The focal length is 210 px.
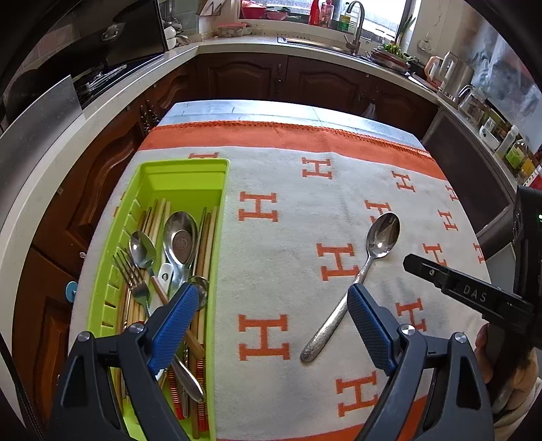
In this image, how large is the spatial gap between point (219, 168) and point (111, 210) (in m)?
0.165

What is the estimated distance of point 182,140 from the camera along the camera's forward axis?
31.2 cm

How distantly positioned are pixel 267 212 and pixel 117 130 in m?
0.356

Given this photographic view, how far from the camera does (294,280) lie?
0.676 feet

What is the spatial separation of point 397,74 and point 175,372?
3.799 ft

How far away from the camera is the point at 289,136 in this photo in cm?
33.9

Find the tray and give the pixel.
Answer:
[222,216]

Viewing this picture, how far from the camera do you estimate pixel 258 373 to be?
0.507 ft

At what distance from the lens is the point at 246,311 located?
185 mm

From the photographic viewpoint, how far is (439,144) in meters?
0.657

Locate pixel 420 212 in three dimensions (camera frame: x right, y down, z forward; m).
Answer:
(0.252, -0.031, 0.282)

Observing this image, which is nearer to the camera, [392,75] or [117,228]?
[117,228]

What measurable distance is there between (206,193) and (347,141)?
0.909ft

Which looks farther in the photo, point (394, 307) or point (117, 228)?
point (394, 307)

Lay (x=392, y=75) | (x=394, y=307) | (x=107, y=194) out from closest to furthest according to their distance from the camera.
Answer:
(x=394, y=307) → (x=107, y=194) → (x=392, y=75)

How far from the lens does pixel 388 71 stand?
1.919ft

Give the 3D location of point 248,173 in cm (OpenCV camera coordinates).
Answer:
(-2.9, -7.9, 28.0)

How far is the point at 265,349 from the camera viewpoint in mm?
167
